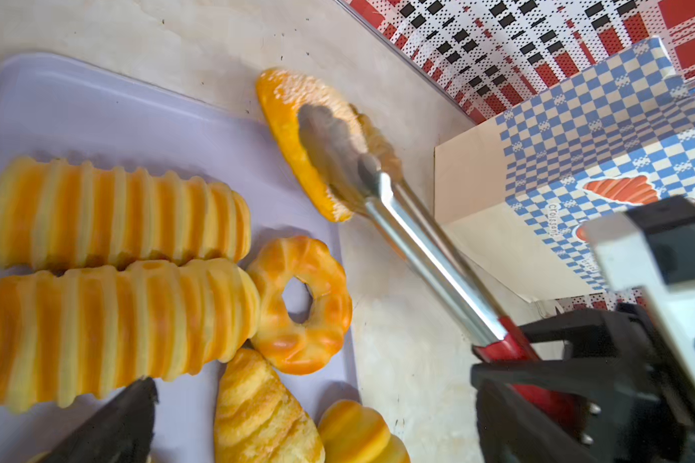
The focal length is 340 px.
1. Suppose scene points in front of the lens get negative z values. Which object's z is the maximum of the two, the croissant near 53,338 or the donut near 297,346?
a: the donut b: the croissant
b
2. If each half of the frame held a separate inventory, which half's inventory, left or right, would contain the croissant near 53,338?
a: right b: left
b
3. Which way, right or left in the camera's view, would the croissant near 53,338 move if kicked on the side turned toward the donut near 297,346?
a: right b: left
b
4. At a constant speed, which of the croissant near 53,338 or the donut near 297,346 would the camera reach sooner if heading straight for it?
a: the donut b: the croissant
b
5. Viewed upside down, would the longer bread near 270,455 look higher in the photo than the croissant near 53,338?
a: no b: yes
b
